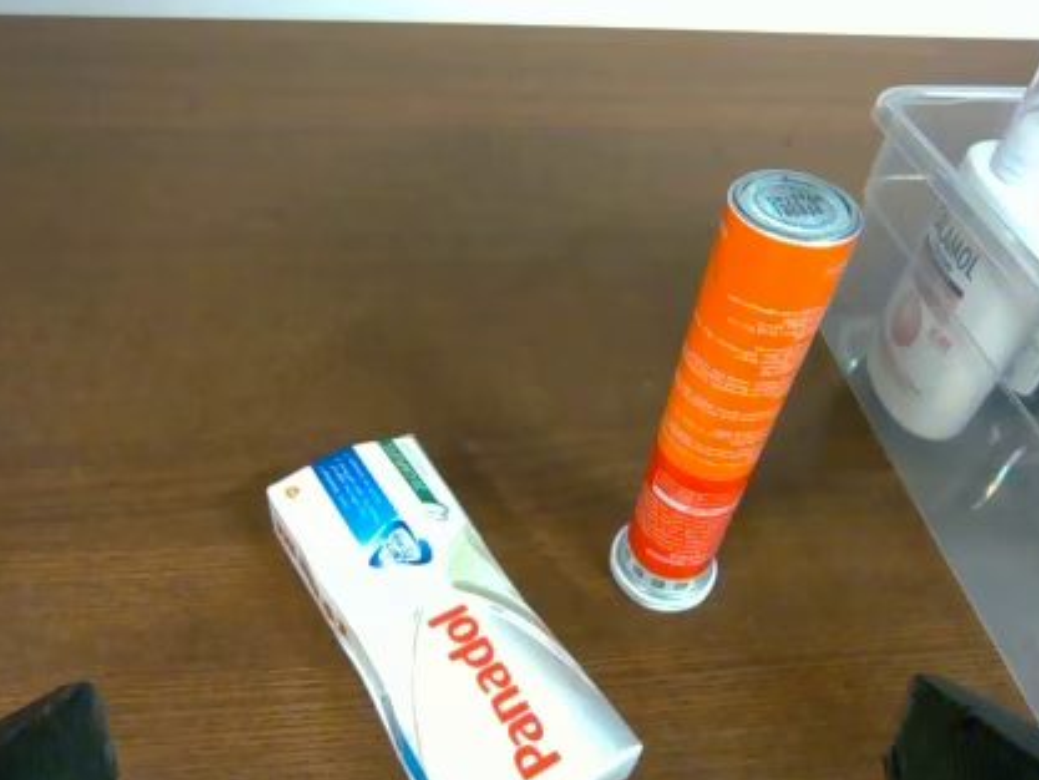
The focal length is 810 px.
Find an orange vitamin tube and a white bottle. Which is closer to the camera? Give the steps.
Orange vitamin tube: at (793, 220), depth ≈ 16.0 cm
White bottle: at (965, 310), depth ≈ 26.8 cm
Depths: 16.0 < 26.8
Closer to the camera: orange vitamin tube
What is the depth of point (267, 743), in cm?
22.0
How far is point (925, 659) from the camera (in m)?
0.25
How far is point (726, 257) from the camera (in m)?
0.17
